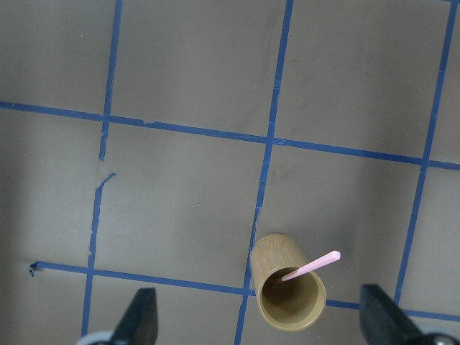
For the TCP to aim directly at the cup, the required in-plane correction is 0.07 m right and 0.14 m down.
Along the tool axis, the cup sits beyond the tool tip by 0.27 m.
